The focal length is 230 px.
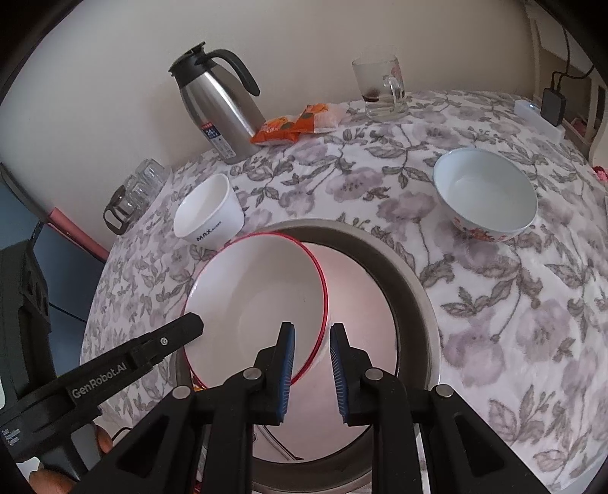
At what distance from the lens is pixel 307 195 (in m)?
0.32

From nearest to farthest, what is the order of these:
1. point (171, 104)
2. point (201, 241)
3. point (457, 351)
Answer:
point (457, 351) → point (201, 241) → point (171, 104)

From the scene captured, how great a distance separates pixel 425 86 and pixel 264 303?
1.842 ft

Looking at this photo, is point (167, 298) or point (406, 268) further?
point (167, 298)

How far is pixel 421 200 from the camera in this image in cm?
24.3

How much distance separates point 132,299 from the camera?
15.38 inches

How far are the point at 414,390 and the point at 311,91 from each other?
585 millimetres

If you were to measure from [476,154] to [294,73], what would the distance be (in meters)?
0.44

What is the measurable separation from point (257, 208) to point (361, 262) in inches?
8.87

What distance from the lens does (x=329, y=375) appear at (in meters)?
0.15

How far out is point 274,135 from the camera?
389 millimetres

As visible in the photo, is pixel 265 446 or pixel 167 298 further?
pixel 167 298

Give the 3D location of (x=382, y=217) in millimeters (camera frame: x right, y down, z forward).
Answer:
(85, -58, 254)

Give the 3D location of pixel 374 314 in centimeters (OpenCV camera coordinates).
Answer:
(4.5, 3.1, 15.2)

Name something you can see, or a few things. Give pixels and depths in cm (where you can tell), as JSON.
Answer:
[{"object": "square white bowl marked MAX", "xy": [209, 213]}, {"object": "white patterned plate", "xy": [361, 296], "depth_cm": 16.2}, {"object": "glass pot", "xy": [133, 194]}, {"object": "round flowered bowl", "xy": [486, 196], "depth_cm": 19.0}, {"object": "steel thermos jug", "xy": [217, 103], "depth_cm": 33.6}, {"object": "wide metal basin", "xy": [414, 281], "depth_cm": 14.8}]

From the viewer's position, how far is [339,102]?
45.1 centimetres

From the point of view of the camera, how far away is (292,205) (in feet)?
1.04

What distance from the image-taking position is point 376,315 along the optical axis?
152mm
